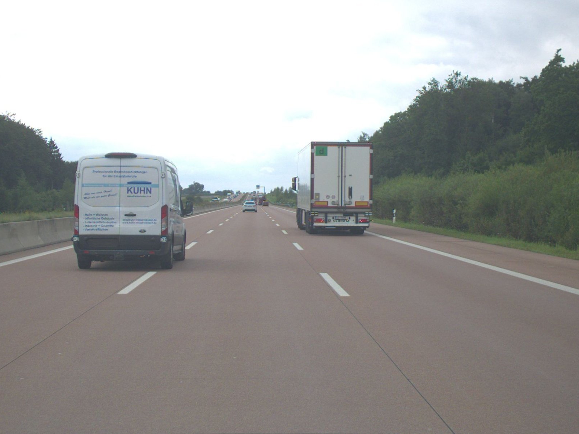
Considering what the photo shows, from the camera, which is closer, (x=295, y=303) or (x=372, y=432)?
(x=372, y=432)

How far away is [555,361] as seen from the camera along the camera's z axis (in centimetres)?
1174

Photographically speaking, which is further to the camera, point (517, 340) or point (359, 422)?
point (517, 340)

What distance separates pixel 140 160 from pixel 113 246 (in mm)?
1720

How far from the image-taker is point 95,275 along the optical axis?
77.8ft

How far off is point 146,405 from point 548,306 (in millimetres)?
9721

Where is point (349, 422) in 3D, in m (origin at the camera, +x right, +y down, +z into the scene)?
(0.41, 1.40, 8.49)

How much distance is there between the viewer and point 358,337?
45.0ft

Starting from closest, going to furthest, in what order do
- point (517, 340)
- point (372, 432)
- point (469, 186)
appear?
point (372, 432)
point (517, 340)
point (469, 186)

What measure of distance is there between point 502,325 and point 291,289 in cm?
608

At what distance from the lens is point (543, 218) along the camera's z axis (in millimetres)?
54471

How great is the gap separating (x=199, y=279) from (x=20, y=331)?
9.08 meters

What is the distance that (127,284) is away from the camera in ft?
70.3

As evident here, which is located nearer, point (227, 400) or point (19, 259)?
point (227, 400)

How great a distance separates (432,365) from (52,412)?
13.3 ft

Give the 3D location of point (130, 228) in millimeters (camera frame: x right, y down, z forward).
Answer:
(-3001, 219, 23372)

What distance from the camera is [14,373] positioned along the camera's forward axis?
10630 mm

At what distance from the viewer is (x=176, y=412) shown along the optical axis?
8.80 metres

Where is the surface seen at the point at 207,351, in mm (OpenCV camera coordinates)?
(-808, 1320, 12254)

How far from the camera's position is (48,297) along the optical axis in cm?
1857

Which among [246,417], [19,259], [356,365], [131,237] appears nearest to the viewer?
[246,417]

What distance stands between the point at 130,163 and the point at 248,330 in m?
9.71

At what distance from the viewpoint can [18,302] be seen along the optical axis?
1764cm
